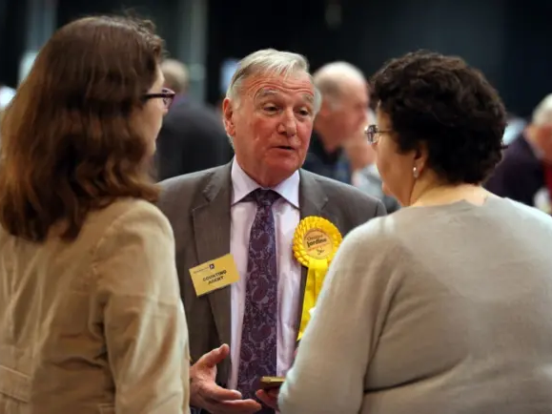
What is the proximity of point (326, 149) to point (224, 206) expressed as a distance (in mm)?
2505

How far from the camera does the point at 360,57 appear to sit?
11129 mm

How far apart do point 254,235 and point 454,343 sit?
31.9 inches

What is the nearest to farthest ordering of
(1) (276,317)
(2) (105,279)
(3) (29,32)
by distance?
(2) (105,279)
(1) (276,317)
(3) (29,32)

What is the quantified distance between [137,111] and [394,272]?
1.91 feet

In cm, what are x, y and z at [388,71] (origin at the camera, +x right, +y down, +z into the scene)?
(24, -29, 191)

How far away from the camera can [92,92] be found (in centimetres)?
167

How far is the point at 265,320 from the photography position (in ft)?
7.64

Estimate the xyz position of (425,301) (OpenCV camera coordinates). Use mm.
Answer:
(289, 183, 1733)

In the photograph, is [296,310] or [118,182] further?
[296,310]

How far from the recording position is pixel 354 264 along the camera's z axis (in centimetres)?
178

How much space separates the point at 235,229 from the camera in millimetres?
2437

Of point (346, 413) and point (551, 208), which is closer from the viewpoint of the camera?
point (346, 413)

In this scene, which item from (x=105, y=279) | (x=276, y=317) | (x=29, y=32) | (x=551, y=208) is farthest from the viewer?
(x=29, y=32)

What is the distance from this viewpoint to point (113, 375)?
65.4 inches

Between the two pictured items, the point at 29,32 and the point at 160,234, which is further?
the point at 29,32

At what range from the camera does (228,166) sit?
8.35 ft

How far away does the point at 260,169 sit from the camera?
8.01 ft

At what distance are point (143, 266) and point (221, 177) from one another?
2.90 feet

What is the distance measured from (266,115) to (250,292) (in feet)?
1.59

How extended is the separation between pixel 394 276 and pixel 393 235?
0.08 meters

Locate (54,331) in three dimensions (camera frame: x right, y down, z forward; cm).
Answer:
(-41, 23, 166)

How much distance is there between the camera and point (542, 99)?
34.6 feet
